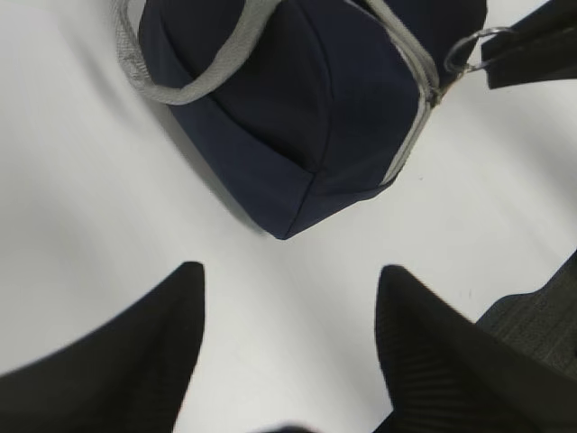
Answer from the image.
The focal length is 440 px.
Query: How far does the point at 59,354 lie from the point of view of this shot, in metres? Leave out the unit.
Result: 0.074
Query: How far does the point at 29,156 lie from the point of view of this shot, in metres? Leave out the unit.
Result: 0.354
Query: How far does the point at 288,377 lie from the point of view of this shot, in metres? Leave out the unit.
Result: 0.353
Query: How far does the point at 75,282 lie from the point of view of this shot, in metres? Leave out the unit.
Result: 0.336
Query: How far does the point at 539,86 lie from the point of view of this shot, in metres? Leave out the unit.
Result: 0.494
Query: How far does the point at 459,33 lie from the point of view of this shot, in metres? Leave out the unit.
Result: 0.247
